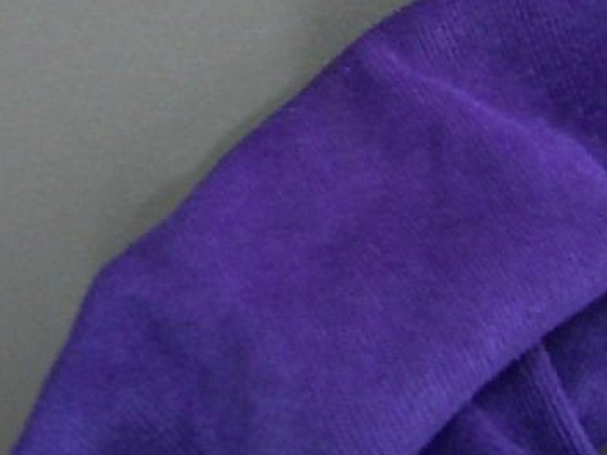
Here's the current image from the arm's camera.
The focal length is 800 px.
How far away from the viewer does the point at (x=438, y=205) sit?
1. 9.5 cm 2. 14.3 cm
2
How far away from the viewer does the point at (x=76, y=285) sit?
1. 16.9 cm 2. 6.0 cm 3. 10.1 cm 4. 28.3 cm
1
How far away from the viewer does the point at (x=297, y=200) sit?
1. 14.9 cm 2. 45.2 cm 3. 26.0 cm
1
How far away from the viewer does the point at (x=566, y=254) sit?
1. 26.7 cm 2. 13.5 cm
2
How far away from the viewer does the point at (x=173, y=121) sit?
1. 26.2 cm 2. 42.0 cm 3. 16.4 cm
3
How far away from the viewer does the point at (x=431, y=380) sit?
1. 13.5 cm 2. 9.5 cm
1
